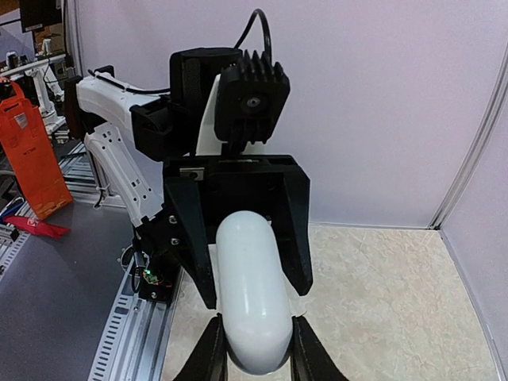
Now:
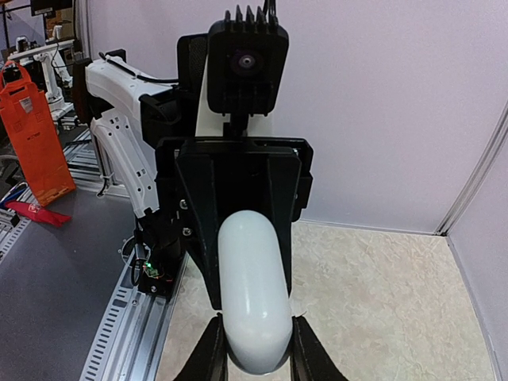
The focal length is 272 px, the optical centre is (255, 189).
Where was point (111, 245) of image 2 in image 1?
[110, 254]
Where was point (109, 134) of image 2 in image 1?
[103, 148]
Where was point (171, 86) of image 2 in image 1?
[159, 96]
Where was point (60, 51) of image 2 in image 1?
[51, 65]
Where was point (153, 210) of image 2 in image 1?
[150, 218]
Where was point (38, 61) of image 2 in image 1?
[29, 76]
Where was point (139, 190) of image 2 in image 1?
[135, 199]
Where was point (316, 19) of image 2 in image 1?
[299, 25]
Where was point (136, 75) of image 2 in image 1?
[126, 88]
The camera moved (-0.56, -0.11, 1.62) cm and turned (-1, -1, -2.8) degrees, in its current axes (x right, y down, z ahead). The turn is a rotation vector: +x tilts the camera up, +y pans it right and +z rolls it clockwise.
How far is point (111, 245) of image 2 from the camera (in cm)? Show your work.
In image 1: (110, 254)
Lens distortion: too large to triangulate
Depth by eye ≈ 54.4 cm
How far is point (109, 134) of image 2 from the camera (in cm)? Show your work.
In image 1: (103, 148)
Lens distortion: too large to triangulate
Depth by eye ≈ 40.5 cm
